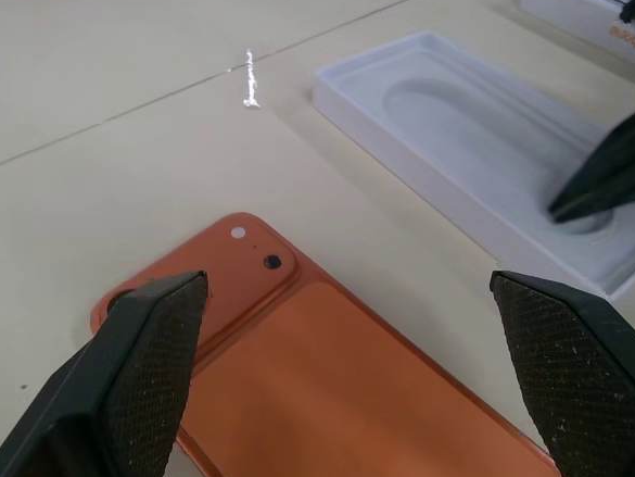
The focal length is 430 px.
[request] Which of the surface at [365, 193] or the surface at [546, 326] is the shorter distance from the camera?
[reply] the surface at [546, 326]
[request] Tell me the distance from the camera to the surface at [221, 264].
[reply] approx. 0.162 metres
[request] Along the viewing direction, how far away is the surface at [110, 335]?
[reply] approx. 0.065 metres
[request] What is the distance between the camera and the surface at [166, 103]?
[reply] approx. 0.233 metres
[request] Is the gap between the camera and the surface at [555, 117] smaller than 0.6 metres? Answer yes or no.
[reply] yes
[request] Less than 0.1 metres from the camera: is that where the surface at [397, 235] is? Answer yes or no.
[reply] no
